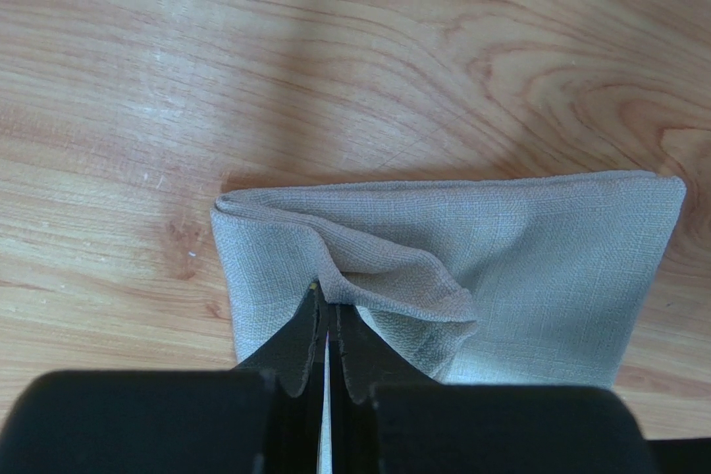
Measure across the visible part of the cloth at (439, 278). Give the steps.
Actual size ≈ 16.0 cm
Edges: (226, 278), (652, 278)
Size in pixels = 652 - 226 = 426 px
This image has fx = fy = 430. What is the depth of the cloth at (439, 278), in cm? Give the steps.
Depth = focal length × actual size / size in pixels = 430 × 16.0 / 426 = 16.2 cm
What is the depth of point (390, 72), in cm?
12.8
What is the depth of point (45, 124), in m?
0.126
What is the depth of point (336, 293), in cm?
12.7
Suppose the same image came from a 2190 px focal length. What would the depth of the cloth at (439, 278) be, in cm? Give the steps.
Depth = focal length × actual size / size in pixels = 2190 × 16.0 / 426 = 82.3 cm
